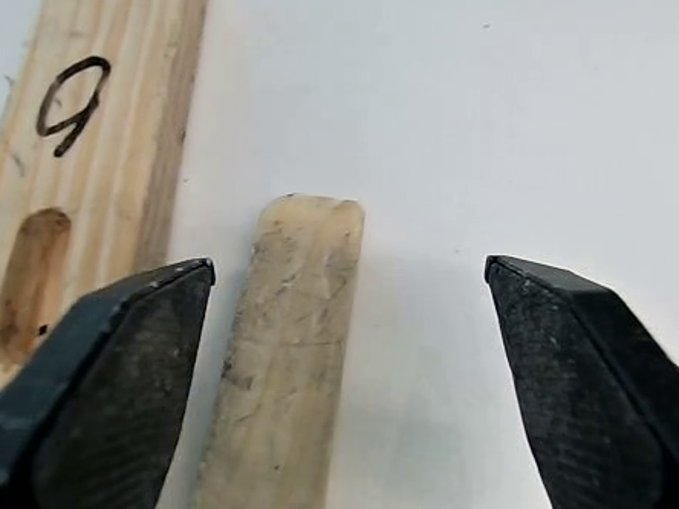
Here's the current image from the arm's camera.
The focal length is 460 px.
### For the log: distance between the point at (597, 414) and the point at (279, 381) (inches)?
About 2.5 in, straight-line.

### depth from camera for the point at (279, 381)
(in inches)
The depth is 4.1 in.

### Looking at this photo, is the point at (597, 414) farther from the camera than the crossbar at (286, 385)?
no

### Find the depth of the point at (266, 156). (in inches)
5.3 in.

